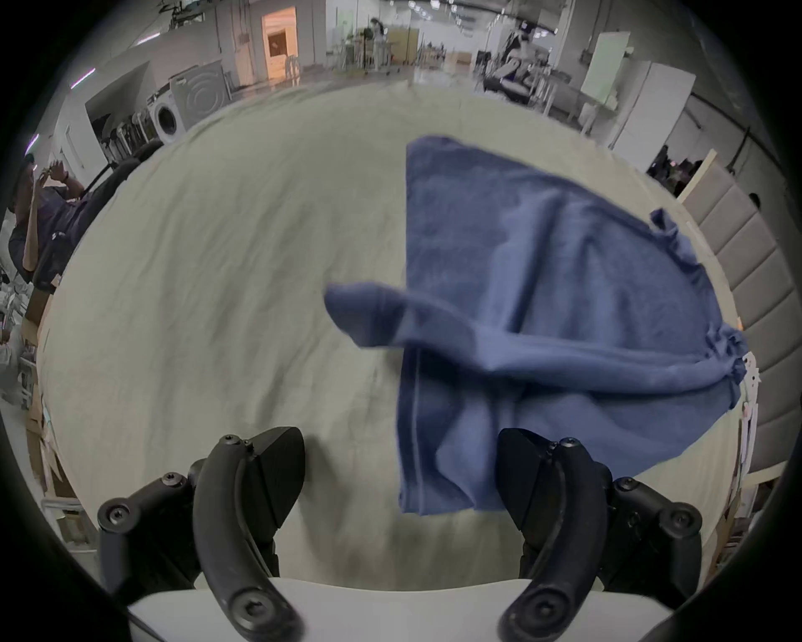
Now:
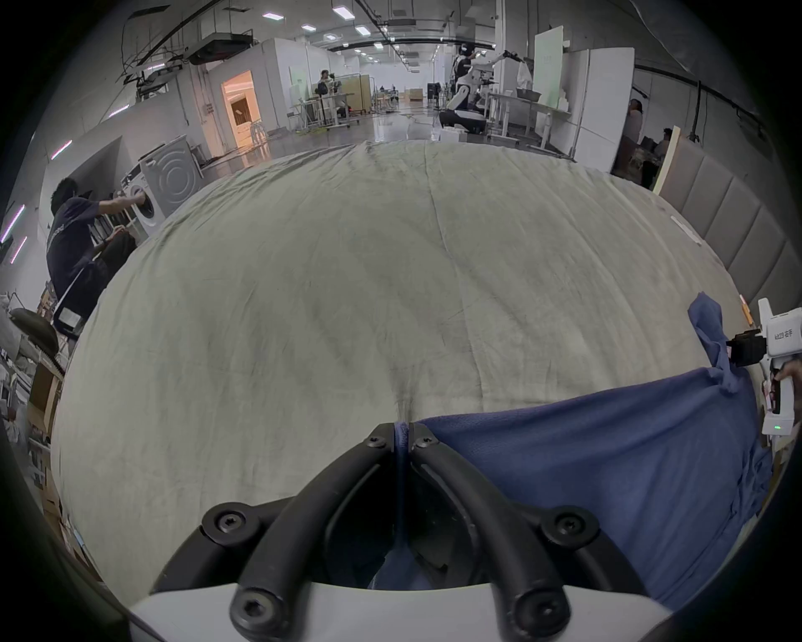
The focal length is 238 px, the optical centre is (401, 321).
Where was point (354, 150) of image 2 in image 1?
[394, 85]
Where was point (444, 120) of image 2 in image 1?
[487, 85]
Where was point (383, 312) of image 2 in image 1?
[404, 173]
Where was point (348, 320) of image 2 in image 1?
[374, 174]
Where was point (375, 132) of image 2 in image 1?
[415, 83]
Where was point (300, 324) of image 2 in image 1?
[332, 172]
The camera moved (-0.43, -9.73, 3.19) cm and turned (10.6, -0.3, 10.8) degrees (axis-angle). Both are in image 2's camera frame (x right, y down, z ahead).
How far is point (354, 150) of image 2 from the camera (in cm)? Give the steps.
Same point in image 1: (394, 85)
Lens distortion: too large to triangulate
Depth ≈ 55.7 cm
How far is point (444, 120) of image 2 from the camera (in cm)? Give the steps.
Same point in image 1: (487, 85)
Lens distortion: too large to triangulate
Depth ≈ 267.0 cm
